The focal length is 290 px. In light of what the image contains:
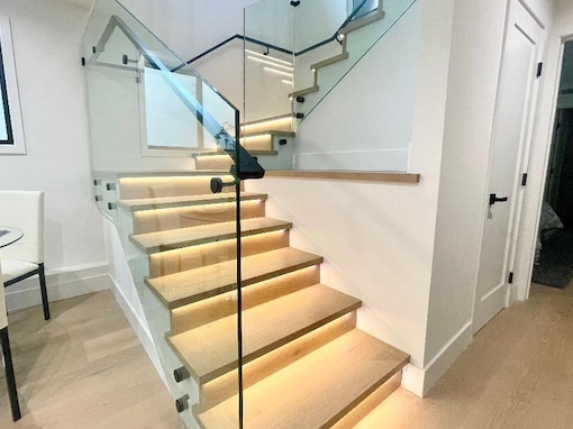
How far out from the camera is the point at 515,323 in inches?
91.5

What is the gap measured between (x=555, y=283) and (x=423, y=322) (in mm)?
2446

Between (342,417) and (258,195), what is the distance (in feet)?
5.01

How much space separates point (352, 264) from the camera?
1826 millimetres

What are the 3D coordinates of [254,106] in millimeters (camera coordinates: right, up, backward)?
(-361, 1170, -3087)

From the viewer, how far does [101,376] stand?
163 centimetres

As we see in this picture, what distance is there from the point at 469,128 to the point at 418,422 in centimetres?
147

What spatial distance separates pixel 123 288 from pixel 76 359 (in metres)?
0.63

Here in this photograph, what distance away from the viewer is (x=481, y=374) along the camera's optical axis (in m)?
1.77

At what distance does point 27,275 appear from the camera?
1938 mm

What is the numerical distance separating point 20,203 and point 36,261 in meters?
0.46

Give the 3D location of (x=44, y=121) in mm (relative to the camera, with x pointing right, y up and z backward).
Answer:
(-2100, 802, -2301)

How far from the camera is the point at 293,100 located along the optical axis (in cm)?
292

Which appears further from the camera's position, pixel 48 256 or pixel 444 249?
pixel 48 256

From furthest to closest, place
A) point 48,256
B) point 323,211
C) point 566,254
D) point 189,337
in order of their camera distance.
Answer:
point 566,254 > point 48,256 > point 323,211 > point 189,337

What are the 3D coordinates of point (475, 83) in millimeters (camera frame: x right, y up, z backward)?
(967, 679, -1594)

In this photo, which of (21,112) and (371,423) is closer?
(371,423)

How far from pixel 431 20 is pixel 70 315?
3139 mm

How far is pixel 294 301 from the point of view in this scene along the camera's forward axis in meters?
1.77

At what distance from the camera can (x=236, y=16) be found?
10.7ft

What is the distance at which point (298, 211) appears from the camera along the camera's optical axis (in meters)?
2.11

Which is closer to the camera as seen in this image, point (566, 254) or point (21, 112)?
point (21, 112)

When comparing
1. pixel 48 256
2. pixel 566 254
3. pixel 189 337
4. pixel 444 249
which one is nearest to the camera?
pixel 189 337
